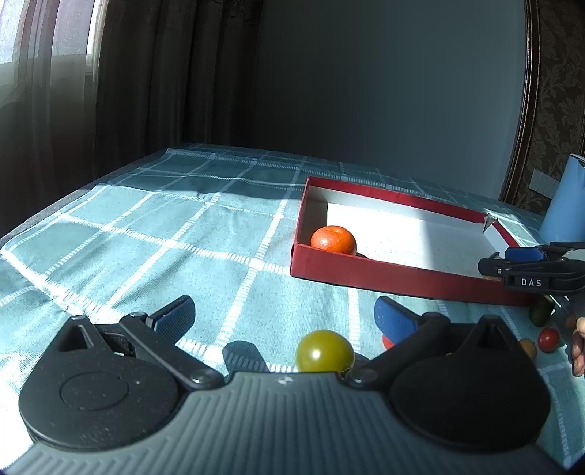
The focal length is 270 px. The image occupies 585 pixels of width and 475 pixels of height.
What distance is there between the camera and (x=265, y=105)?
48.75 inches

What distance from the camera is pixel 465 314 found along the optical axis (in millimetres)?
210

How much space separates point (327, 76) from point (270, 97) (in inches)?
11.81

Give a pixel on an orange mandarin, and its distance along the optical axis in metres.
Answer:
[333,239], 0.236 metres

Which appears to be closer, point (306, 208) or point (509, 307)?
point (509, 307)

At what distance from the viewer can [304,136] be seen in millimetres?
1241

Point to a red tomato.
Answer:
(547,337)

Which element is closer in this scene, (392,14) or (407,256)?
(407,256)

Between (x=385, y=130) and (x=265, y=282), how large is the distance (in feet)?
3.57

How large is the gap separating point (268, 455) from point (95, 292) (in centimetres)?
20.4

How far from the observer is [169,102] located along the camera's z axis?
0.75 m

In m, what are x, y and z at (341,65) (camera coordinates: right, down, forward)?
(0.248, -0.748, 1.037)

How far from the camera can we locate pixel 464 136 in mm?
935

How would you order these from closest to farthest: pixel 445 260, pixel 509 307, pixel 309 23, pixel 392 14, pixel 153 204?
pixel 509 307 → pixel 445 260 → pixel 153 204 → pixel 392 14 → pixel 309 23

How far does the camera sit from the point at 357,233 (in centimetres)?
31.9

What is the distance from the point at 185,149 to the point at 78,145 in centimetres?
36.3

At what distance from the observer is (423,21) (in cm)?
79.9

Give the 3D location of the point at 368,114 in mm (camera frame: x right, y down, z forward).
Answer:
(362, -519, 1087)

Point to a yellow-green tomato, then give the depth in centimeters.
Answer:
(325, 351), 13.6 centimeters

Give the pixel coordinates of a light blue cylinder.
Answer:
(564, 199)

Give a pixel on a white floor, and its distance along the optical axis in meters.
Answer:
(399, 244), 0.309 meters

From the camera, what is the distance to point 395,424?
0.138 ft
